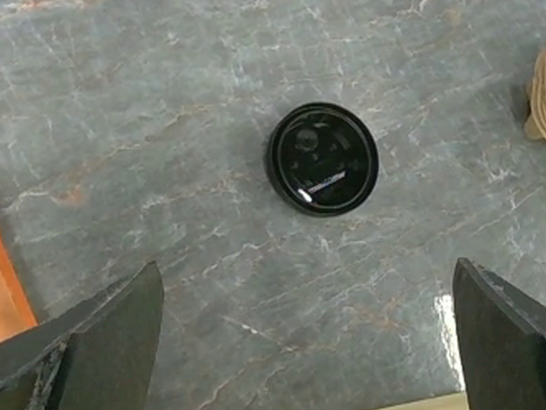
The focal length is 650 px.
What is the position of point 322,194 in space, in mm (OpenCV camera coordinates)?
(39, -9, 506)

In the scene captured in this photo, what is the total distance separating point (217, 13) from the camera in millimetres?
532

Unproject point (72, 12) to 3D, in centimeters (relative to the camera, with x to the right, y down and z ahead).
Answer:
(-15.1, -14.6, 49.4)

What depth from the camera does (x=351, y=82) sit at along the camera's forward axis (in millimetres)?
557

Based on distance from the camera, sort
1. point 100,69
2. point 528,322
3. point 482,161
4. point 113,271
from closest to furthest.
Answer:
point 528,322 < point 113,271 < point 100,69 < point 482,161

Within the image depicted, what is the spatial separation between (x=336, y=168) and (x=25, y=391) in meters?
0.444

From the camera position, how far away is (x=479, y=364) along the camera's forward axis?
0.125 m

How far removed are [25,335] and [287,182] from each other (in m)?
0.390

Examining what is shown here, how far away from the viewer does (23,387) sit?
8.3 cm

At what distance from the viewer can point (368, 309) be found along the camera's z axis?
513mm

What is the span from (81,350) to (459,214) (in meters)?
0.500

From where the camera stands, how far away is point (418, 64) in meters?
0.584

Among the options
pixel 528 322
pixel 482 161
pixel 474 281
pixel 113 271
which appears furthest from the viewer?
pixel 482 161

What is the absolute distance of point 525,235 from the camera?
0.578 metres

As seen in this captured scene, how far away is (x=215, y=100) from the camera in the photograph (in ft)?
1.684

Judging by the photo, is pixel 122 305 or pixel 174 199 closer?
pixel 122 305

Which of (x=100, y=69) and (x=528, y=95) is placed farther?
(x=528, y=95)

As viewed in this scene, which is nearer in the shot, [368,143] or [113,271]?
[113,271]

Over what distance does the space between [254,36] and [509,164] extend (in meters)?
0.263

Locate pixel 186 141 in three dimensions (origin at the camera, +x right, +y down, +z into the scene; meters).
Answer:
(-0.066, -0.049, 0.498)

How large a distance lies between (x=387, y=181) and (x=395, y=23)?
0.154 m

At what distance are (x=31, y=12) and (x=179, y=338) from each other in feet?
0.867

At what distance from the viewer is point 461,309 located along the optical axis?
139 millimetres
